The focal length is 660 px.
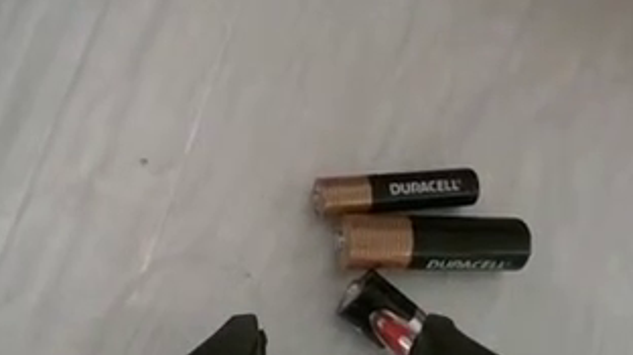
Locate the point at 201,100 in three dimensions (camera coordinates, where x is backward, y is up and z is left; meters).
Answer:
(-0.185, 0.021, 0.033)

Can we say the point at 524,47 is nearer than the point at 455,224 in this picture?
No

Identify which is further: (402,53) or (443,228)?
(402,53)

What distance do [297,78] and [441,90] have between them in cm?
4.4

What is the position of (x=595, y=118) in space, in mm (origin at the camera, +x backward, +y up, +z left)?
(-217, 18, -87)

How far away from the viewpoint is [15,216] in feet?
0.537

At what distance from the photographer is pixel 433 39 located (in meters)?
0.209

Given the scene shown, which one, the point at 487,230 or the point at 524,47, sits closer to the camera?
the point at 487,230

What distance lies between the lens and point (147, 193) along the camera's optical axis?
174mm

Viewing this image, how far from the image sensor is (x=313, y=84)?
7.67 inches

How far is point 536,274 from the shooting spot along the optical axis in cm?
19.8

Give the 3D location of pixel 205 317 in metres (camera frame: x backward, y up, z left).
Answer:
(-0.170, -0.037, 0.029)

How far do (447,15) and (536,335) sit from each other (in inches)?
3.95

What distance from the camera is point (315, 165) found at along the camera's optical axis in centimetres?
18.9

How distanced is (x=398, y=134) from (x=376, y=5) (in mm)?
41

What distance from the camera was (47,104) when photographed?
173 millimetres

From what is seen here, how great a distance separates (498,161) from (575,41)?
51mm

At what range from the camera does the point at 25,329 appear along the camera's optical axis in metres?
0.157

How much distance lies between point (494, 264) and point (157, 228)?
3.61 inches

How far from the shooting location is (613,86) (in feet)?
0.727

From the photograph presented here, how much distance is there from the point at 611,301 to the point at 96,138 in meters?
0.157
